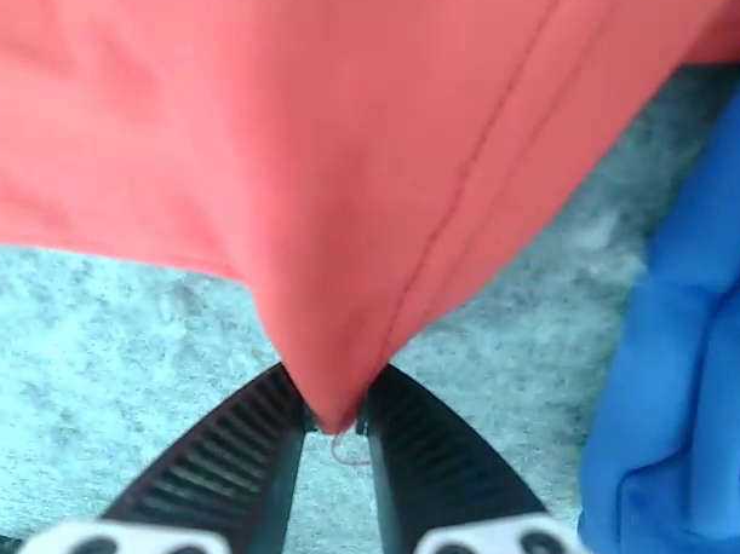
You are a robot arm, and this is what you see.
In this image, the depth of point (x=144, y=363) is roughly 151 mm.
The distance between the lens and point (x=552, y=538) is 73 mm.
The distance from the camera to point (x=153, y=48) is 88 mm.
Comparing point (x=228, y=527) with point (x=382, y=250), the nearer to the camera is point (x=228, y=527).
The depth of point (x=109, y=109) is 96 mm.
The z-distance from the camera to point (x=451, y=321) is 124 mm.
